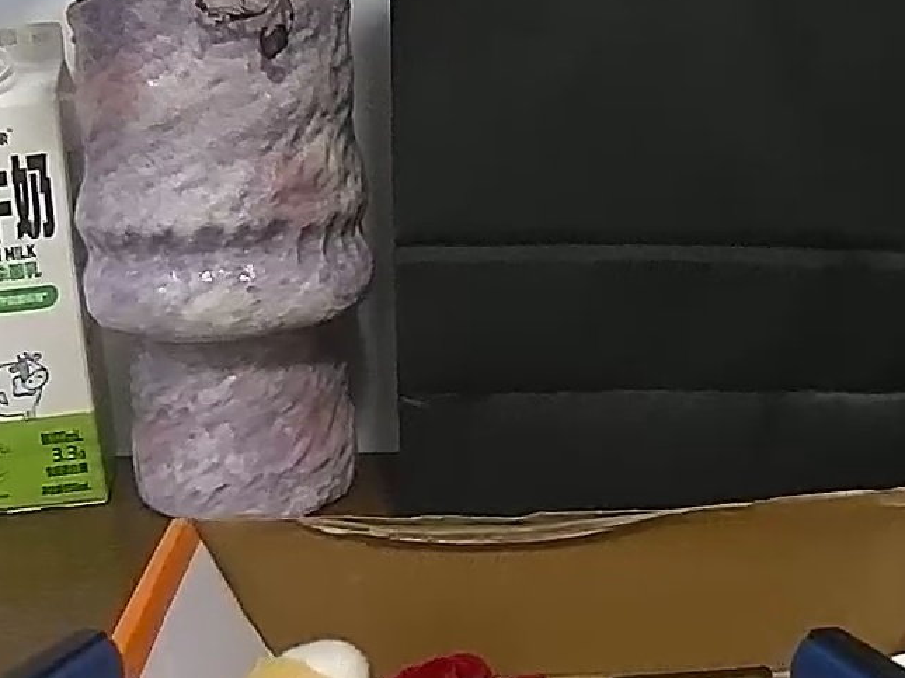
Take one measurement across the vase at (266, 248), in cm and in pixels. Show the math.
Physical size ≈ 12.7 cm
Endpoints: (84, 256), (369, 245)
Size in the image = √((369 − 84)² + (256 − 245)²) = 285 px
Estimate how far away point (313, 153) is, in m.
0.429
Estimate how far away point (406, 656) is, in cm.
33.9
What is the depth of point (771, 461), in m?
0.448
